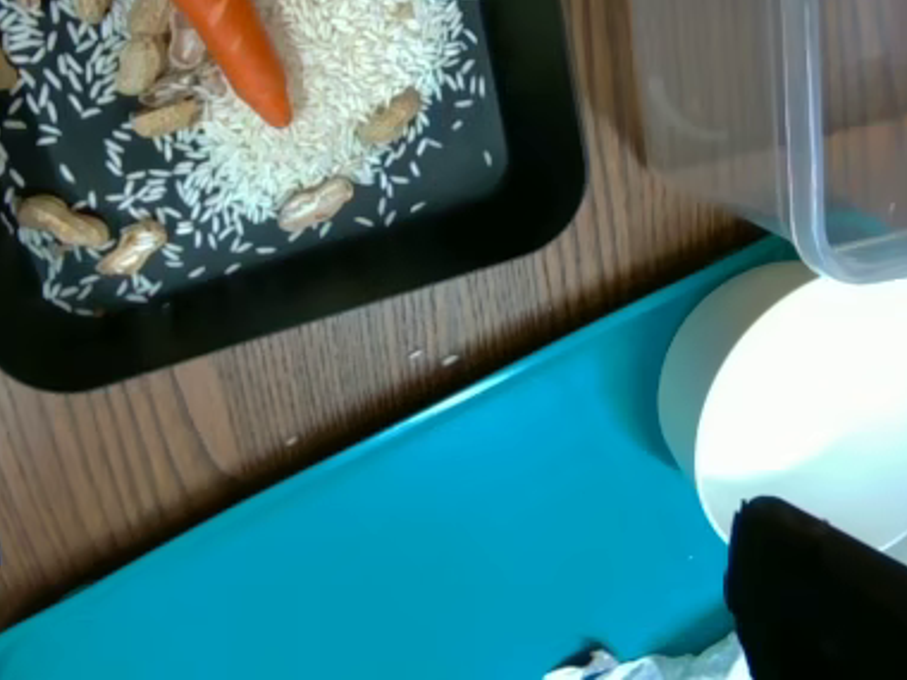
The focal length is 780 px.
How far off is the teal tray at (x=495, y=540) from the hand's fingertips in millimetres? Roughly is fine.
Around 241 millimetres.
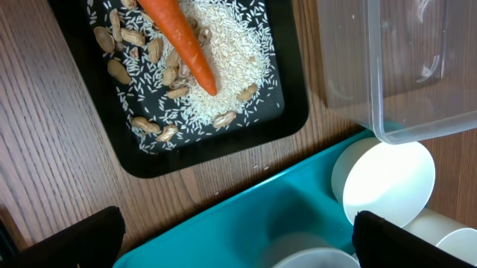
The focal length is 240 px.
How far off is the teal tray at (x=288, y=205) from the hand's fingertips in millimetres? Roughly is fine.
Around 230 millimetres.
